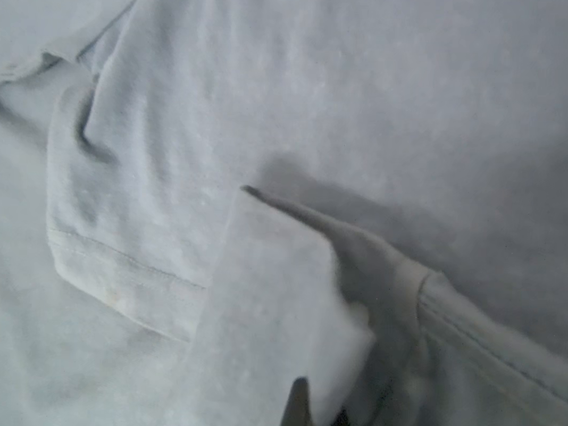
how much to nudge the hand left or right for the blue-grey cloth at 529,240
Roughly is fine.
=> I'd say 6cm to the right.
Robot, how far up or down in your own frame do you need to shift to line up with the blue-grey cloth at 529,240? Roughly is fine.
=> Around 3cm up, I think.
would 1cm of forward travel leave the gripper short of the blue-grey cloth at 529,240
=> yep
